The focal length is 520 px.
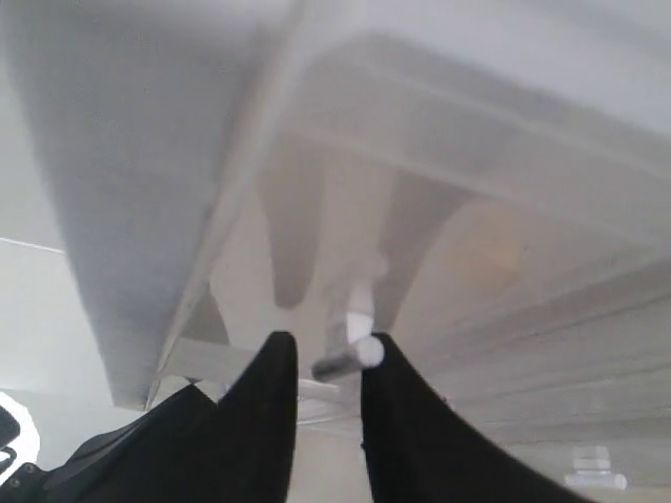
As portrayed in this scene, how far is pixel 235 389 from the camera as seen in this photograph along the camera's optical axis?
0.089 m

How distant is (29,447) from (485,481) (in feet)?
2.872

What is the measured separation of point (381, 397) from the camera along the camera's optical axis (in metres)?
0.091

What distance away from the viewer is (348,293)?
9.7 cm

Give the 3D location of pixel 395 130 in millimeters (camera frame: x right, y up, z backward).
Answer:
(6, 10, -52)

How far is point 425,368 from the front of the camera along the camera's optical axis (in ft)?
0.466

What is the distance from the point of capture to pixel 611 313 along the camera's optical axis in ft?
0.295

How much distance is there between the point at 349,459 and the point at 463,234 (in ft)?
1.964

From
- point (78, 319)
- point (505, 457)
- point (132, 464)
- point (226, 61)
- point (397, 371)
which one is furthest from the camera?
point (78, 319)

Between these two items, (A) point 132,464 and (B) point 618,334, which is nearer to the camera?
(B) point 618,334

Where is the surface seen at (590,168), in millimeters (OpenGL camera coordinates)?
(27, 7, -55)

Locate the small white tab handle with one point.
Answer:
(363,326)

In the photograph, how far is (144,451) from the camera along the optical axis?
24.4 cm

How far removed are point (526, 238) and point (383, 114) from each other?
0.102 feet

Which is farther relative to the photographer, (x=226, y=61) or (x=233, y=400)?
(x=233, y=400)

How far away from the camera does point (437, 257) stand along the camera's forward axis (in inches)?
3.06

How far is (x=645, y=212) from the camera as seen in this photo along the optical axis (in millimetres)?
62

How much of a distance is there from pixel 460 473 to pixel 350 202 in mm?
37
